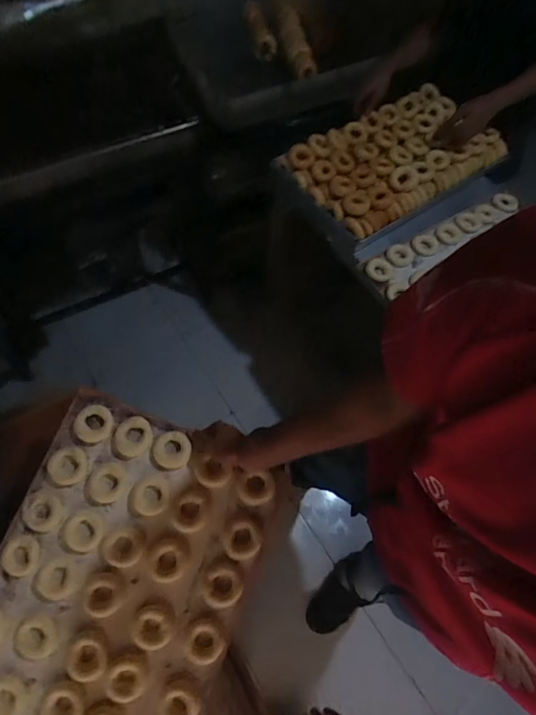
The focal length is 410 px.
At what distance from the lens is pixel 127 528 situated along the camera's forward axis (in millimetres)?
707

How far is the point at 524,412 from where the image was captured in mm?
266

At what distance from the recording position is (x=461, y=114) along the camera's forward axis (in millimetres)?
1131

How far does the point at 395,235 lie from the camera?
1124mm

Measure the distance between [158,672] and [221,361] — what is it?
122.8 centimetres

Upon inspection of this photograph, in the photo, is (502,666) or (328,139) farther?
(328,139)

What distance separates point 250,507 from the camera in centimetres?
72.1

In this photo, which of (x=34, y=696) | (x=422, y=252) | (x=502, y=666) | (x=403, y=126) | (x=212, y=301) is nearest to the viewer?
(x=502, y=666)

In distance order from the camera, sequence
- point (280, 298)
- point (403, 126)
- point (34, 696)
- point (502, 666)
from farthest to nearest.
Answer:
point (280, 298) → point (403, 126) → point (34, 696) → point (502, 666)

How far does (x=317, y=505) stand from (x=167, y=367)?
88.9 cm

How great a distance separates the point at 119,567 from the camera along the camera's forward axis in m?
0.694

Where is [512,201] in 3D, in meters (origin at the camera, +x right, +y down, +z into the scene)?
(0.726, -0.464, 1.210)

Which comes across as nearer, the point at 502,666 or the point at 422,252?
the point at 502,666

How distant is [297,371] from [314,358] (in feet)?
0.319

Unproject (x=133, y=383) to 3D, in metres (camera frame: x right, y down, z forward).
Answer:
(-0.615, 0.121, 1.862)

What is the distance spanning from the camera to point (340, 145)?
1147 millimetres

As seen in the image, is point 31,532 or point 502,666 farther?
point 31,532

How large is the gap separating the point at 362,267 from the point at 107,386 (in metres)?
1.313

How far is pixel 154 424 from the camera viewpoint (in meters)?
0.743

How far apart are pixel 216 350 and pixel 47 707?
131.3 centimetres

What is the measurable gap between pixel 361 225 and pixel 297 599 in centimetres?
129.9

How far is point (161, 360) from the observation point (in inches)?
73.43

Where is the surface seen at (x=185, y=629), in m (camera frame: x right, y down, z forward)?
(-0.139, 0.455, 0.680)
